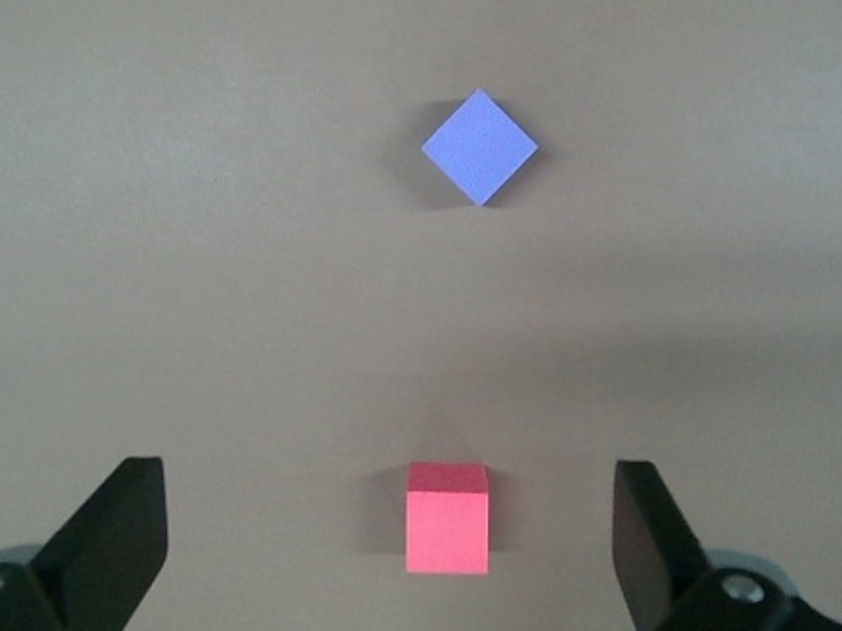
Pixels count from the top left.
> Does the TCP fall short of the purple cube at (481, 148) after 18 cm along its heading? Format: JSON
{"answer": true}
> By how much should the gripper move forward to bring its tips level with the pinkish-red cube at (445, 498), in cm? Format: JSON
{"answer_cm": 37.7}
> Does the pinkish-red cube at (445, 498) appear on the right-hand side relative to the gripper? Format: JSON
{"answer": true}
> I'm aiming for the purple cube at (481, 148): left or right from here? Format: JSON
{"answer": "right"}
